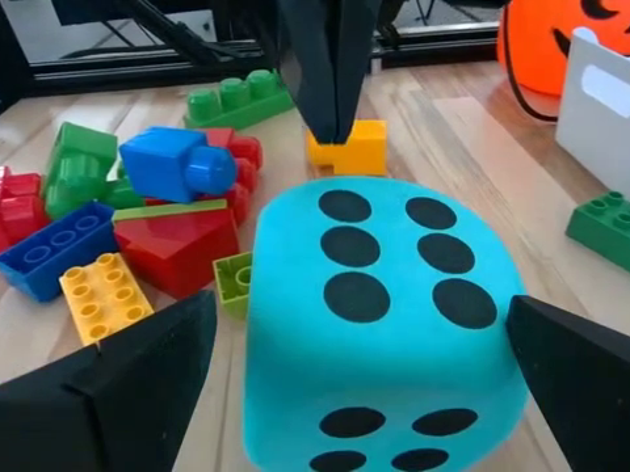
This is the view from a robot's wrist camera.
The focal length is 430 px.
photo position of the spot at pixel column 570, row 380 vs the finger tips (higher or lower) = lower
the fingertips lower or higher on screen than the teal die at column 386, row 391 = higher
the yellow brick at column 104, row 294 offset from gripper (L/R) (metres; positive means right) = -0.12
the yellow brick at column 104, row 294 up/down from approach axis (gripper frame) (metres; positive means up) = -0.04
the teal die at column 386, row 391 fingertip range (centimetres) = 2
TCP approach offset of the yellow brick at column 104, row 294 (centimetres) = 9
